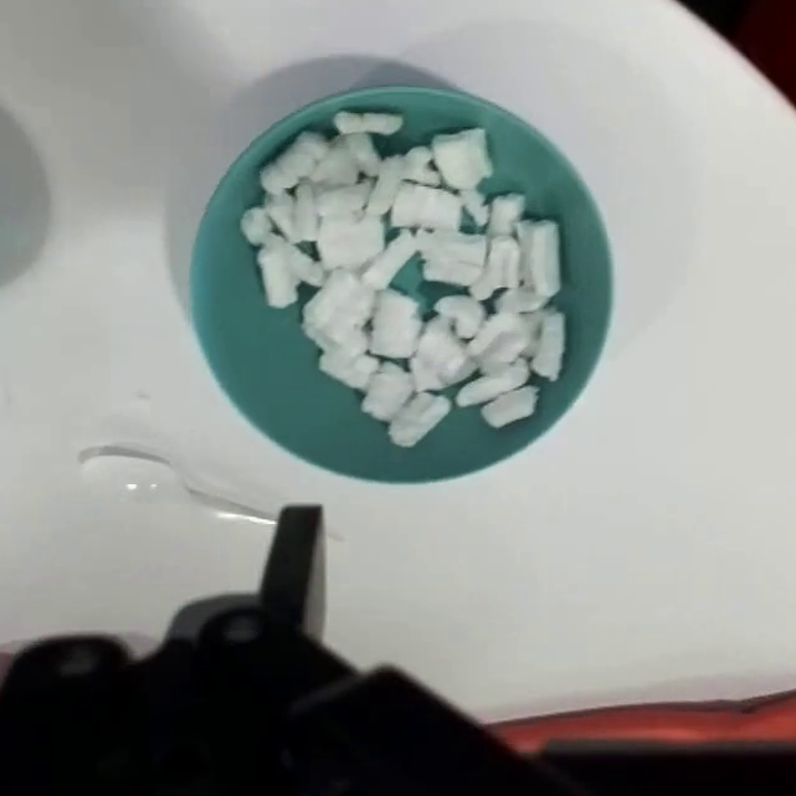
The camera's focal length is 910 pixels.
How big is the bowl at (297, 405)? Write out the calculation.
True span ≈ 17.5 cm
Opposite edges: (191, 284), (611, 284)
Apparent span = 611 - 191 = 420 px
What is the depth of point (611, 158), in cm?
40.7
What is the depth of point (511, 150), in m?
0.384
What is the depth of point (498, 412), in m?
0.419
